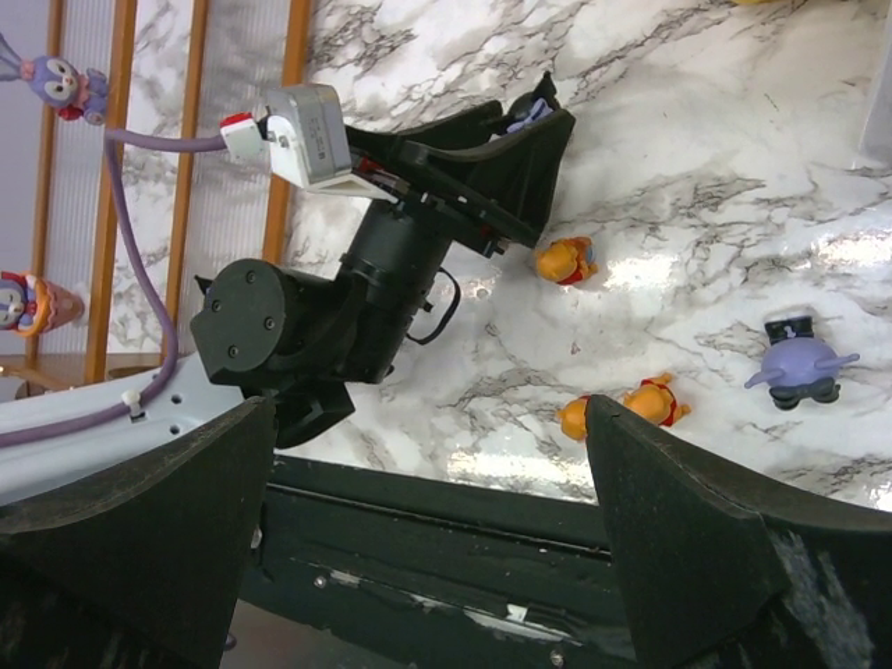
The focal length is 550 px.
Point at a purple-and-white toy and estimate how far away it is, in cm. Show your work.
Pixel: (78, 96)
Opposite edges: (44, 101), (59, 59)
Span in the image = √((59 − 44)² + (101 − 59)²) = 45 px
Physical span ≈ 3.4 cm
Distance = focal length × physical span ÷ span in the image = 550 × 3.4 ÷ 45 = 41.6 cm
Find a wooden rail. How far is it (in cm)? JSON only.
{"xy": [273, 209], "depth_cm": 53.0}
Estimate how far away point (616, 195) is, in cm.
37.2
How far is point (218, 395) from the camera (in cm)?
31.7
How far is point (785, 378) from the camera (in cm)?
28.7
